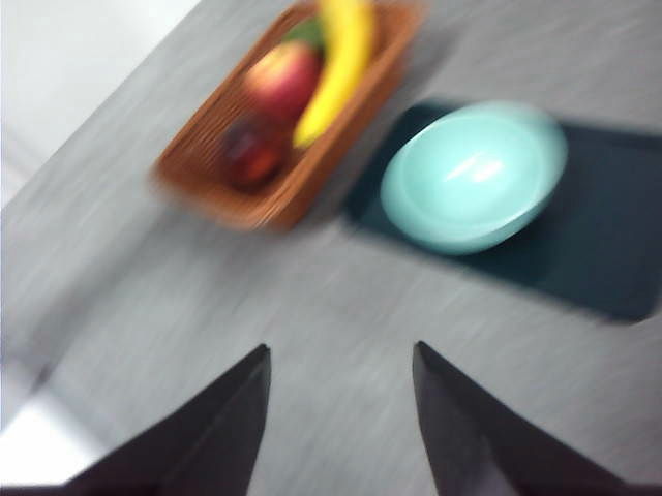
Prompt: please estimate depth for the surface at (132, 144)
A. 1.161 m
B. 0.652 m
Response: B

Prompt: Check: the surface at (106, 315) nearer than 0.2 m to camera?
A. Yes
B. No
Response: B

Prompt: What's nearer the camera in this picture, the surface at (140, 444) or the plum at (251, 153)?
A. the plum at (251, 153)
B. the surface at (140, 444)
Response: B

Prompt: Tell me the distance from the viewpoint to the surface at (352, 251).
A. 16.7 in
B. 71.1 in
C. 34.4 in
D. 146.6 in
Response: A

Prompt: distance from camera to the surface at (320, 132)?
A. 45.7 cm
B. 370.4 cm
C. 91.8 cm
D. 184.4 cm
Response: A

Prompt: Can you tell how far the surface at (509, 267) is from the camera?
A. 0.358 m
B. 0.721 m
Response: A

